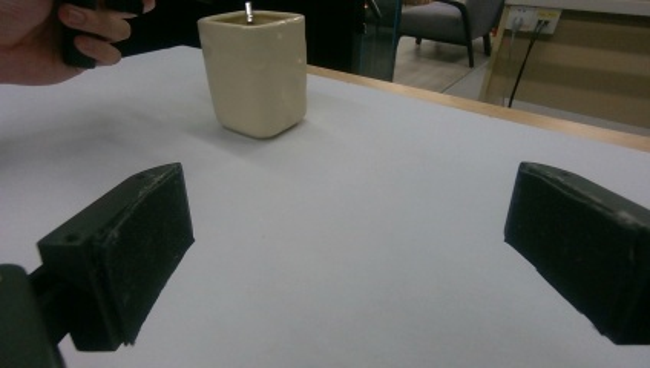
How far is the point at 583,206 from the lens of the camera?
7.1cm

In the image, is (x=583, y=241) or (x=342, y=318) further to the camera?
(x=342, y=318)

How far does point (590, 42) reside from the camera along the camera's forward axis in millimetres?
1200

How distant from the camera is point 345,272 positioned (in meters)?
0.20

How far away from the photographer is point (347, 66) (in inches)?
66.96

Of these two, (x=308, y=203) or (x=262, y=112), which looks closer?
(x=308, y=203)

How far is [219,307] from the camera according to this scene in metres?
0.18

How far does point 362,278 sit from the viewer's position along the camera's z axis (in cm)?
19.8

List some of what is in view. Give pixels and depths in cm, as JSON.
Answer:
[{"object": "cream square cup", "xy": [255, 69], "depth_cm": 29.5}]

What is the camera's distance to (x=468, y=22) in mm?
2930

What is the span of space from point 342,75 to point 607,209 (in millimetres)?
552

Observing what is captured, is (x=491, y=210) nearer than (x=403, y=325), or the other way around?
(x=403, y=325)

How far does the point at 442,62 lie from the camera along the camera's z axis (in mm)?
3226

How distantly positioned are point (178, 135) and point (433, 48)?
392.4cm

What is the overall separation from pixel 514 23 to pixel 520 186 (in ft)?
5.08

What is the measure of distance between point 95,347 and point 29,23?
0.32m

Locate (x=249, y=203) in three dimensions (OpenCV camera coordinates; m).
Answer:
(-0.058, 0.015, 0.258)

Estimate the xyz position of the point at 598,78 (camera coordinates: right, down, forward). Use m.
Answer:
(1.023, -0.391, 1.234)
